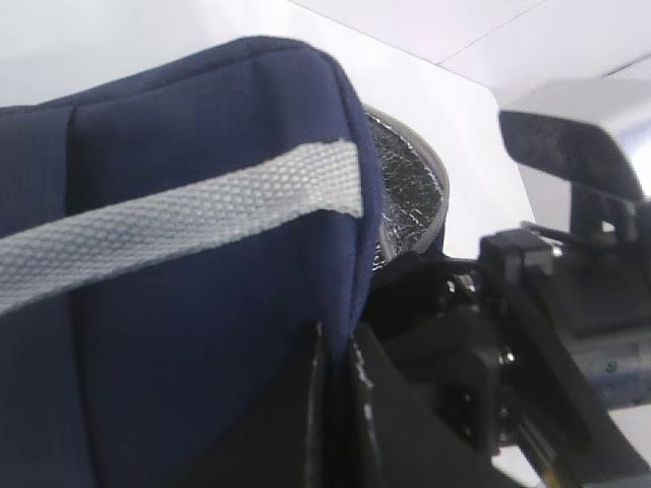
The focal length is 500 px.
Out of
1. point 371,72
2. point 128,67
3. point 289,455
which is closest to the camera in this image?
point 289,455

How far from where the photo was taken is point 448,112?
0.762m

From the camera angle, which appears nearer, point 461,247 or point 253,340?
point 253,340

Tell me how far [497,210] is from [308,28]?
0.416m

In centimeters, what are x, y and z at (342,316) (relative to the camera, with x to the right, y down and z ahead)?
(0.4, 1.9, 10.6)

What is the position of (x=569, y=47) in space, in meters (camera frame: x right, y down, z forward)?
(0.378, -0.280, 0.784)

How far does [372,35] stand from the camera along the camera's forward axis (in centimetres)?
65.2

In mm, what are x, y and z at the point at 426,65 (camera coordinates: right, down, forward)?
(152, -243, 754)

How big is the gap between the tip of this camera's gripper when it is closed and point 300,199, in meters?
0.044

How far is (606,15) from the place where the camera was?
0.715 metres

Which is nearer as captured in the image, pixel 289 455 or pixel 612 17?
pixel 289 455

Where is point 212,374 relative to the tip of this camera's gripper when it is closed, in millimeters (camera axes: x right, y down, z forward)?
(-30, 0, 1)

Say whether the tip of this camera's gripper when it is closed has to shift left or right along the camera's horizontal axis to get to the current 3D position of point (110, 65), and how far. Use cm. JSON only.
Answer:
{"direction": "left", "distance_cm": 16.5}

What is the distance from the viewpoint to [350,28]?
62.9 cm

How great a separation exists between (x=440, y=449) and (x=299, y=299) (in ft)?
0.169

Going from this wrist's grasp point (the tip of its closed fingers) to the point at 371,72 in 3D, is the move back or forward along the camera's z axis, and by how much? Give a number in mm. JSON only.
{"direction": "forward", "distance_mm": 519}

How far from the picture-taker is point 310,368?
9.2cm

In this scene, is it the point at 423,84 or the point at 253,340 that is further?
the point at 423,84

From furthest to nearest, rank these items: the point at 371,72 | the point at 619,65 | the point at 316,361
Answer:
the point at 619,65
the point at 371,72
the point at 316,361

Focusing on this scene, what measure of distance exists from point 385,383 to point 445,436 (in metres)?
0.017

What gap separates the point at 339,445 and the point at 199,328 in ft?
0.140

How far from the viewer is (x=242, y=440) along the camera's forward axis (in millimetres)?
71

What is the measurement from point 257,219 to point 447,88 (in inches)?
29.09

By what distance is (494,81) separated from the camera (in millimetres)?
852

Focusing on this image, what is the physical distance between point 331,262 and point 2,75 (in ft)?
1.042

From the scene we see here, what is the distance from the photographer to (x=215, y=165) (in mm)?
118

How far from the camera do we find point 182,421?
0.121 metres
